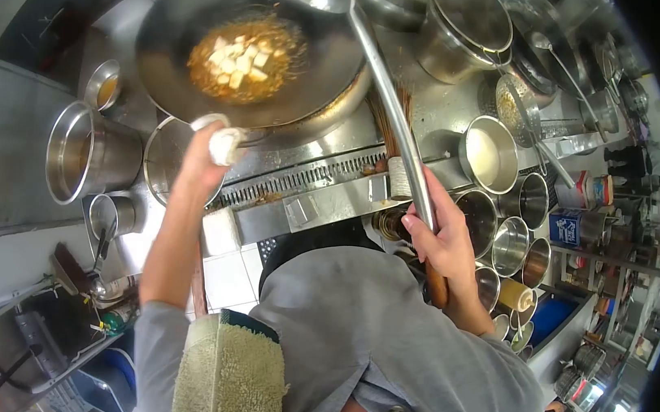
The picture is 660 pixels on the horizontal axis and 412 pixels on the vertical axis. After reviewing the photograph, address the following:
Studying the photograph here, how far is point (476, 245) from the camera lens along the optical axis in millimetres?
592

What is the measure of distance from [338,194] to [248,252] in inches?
37.60

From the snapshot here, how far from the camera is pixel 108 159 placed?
0.382m

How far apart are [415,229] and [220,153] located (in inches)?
10.73

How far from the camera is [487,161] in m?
0.576

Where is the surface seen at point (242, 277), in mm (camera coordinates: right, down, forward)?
(-494, 408, 1312)

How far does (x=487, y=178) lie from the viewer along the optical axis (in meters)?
0.570

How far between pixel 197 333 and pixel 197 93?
1.362 feet

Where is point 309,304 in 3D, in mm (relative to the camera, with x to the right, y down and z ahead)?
(-22, 114, 274)

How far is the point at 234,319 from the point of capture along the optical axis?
0.164 metres

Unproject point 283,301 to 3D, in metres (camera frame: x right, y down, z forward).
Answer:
(-0.061, 0.129, 0.314)

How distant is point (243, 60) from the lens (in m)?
0.430

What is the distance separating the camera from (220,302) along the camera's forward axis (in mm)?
1293

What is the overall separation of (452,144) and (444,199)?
423 millimetres

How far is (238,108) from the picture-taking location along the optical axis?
0.407 m

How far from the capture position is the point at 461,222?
0.253m
